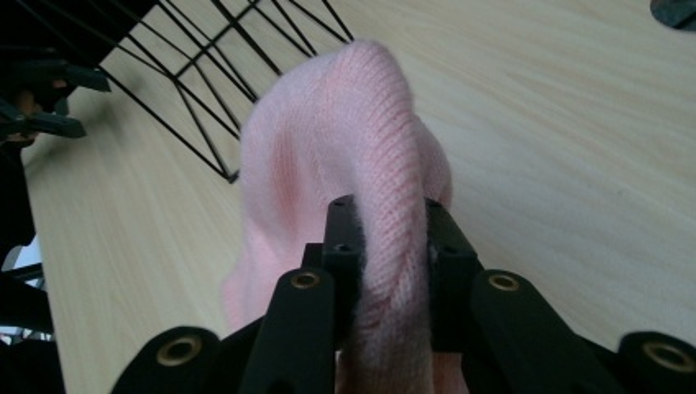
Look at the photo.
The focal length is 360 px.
Which is the more distant of the spot at pixel (217, 110) and the spot at pixel (107, 140)?
A: the spot at pixel (107, 140)
B: the spot at pixel (217, 110)
A
What distance separates the spot at pixel (117, 339) from the camera?
A: 79.4 centimetres
B: 48.5 centimetres
C: 29.7 centimetres
C
I wonder if the spot at pixel (100, 278) is further away from the camera than the spot at pixel (23, 311).
A: Yes
B: No
B
Please tell me the depth of the spot at pixel (406, 36) as seen from the camera.
A: 20.7 centimetres
B: 29.6 centimetres
B
